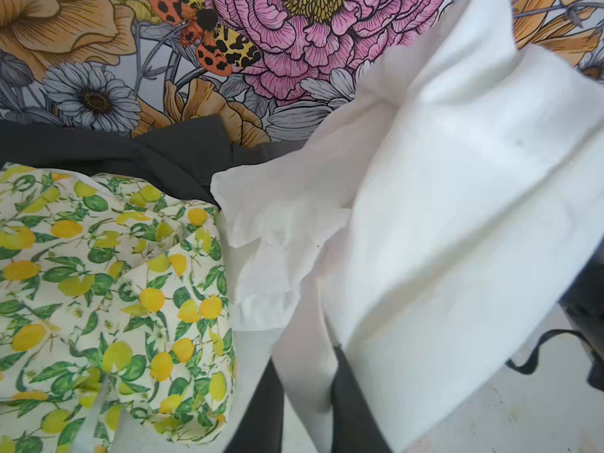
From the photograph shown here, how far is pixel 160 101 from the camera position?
43.9 centimetres

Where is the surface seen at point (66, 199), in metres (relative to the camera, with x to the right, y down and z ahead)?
(-0.243, -0.027, 0.279)

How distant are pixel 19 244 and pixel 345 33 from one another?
1.429 feet

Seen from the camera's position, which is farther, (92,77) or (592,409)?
(592,409)

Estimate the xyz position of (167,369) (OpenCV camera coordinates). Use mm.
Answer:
(-132, 132, 273)

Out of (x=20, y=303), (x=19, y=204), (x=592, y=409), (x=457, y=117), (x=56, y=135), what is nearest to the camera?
(x=457, y=117)

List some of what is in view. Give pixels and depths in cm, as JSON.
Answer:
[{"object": "lemon-print cloth", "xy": [82, 294], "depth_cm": 24.5}, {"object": "dark grey garment", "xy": [123, 150], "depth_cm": 39.0}]

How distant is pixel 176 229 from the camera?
1.098 ft

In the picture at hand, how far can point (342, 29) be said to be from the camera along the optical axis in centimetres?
36.5

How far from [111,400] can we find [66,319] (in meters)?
0.108

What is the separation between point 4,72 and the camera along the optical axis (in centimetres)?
38.6

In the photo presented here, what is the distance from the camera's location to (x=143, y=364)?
0.856 feet

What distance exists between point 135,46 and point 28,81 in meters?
0.180

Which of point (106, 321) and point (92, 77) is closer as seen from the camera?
point (106, 321)

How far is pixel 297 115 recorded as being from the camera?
18.73 inches

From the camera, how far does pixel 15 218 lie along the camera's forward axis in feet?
0.842

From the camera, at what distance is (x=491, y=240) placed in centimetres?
7.9

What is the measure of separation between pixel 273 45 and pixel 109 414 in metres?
0.464
